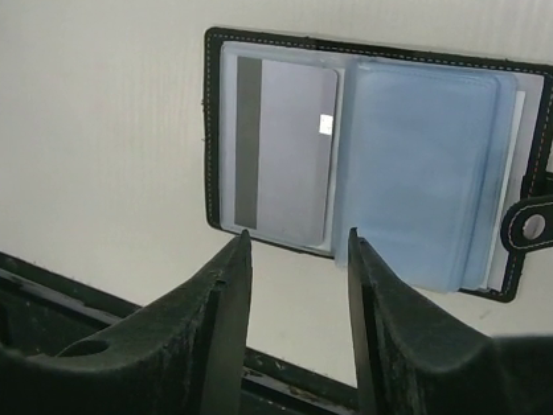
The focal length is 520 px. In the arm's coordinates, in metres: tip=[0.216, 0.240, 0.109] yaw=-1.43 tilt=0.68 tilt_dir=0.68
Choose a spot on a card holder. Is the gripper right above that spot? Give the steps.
Card holder: at (412, 148)
Spot straight below the gripper: (382, 171)
Gap right in the picture: about 0.013 m
Gap up in the picture: about 0.011 m
Picture right, in the arm's axes = (cos(yaw), sin(yaw)) = (cos(-1.43), sin(-1.43)) = (0.140, -0.990)
Picture up, in the arm's axes = (-sin(yaw), cos(yaw)) = (0.990, 0.140)
Move = gap right * picture right + gap up * picture up = 0.013 * (0.140, -0.990) + 0.011 * (0.990, 0.140) = (0.013, -0.011) m
Target = tip + move = (0.216, 0.240) + (0.013, -0.011) = (0.229, 0.229) m
Length of the move = sqrt(0.013^2 + (-0.011)^2) = 0.017 m
Lined up (within 0.02 m)? 0.017 < 0.02, so yes
